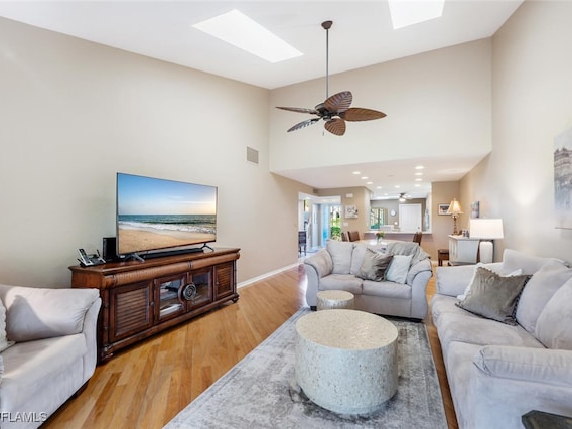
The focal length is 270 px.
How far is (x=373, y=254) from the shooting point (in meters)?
3.59

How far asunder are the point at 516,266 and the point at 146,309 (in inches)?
141

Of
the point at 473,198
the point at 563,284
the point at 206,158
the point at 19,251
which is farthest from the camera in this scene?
the point at 473,198

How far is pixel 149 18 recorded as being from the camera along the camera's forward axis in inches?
113

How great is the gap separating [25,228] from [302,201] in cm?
798

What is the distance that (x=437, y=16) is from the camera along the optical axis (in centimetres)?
331

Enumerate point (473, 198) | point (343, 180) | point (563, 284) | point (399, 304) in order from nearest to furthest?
1. point (563, 284)
2. point (399, 304)
3. point (473, 198)
4. point (343, 180)

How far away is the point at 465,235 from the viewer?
173 inches

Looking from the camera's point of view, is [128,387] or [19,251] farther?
[19,251]

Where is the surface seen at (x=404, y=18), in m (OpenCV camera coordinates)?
(1.52, -2.51, 3.37)

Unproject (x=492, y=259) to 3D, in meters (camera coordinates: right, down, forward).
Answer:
(3.05, 0.66, 3.80)

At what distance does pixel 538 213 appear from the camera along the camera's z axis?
265cm

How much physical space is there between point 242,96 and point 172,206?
264cm

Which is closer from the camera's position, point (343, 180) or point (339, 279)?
point (339, 279)

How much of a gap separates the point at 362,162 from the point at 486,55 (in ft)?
7.78

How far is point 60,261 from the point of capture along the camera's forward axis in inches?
111

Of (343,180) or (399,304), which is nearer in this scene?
(399,304)

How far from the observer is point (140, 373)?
7.46ft

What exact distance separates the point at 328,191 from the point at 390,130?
4330 mm

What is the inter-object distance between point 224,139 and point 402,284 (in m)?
3.55

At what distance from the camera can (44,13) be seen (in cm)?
257

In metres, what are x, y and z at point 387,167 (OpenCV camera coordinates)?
(1.98, -0.91, 5.14)

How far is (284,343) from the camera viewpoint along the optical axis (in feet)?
8.68
